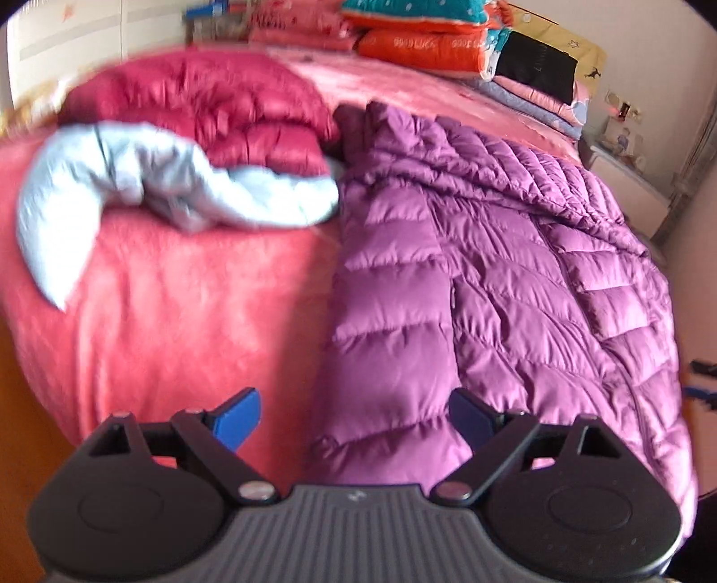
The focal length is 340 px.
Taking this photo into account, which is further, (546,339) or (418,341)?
(546,339)

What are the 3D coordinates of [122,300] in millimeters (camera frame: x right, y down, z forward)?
(-161, -12, 193)

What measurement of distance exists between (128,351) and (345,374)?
134 mm

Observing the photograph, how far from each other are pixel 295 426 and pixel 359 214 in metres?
0.18

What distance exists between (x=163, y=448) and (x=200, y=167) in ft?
0.61

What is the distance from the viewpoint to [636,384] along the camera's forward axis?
21.5 centimetres

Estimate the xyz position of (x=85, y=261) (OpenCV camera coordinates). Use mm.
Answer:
(-211, -44, 197)

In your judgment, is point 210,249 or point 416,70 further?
point 416,70

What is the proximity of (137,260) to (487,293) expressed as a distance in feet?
0.90

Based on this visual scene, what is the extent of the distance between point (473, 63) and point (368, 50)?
1.510ft

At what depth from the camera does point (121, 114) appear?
0.18 meters

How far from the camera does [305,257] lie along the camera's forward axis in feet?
0.84

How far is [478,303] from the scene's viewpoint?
227mm

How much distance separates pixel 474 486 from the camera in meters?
0.06

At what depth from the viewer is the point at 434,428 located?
0.15 metres

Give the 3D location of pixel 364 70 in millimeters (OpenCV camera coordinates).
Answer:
(37, -817, 891)

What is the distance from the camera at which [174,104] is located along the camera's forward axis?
0.21 meters

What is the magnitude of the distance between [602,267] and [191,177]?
0.42 meters

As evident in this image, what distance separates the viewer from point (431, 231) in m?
0.26

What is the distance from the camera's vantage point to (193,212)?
22.9 centimetres

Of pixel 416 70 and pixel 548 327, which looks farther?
pixel 416 70

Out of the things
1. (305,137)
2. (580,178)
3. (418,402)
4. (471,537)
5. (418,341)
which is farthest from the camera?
(580,178)

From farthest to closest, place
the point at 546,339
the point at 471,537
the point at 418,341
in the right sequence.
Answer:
the point at 546,339 > the point at 418,341 > the point at 471,537
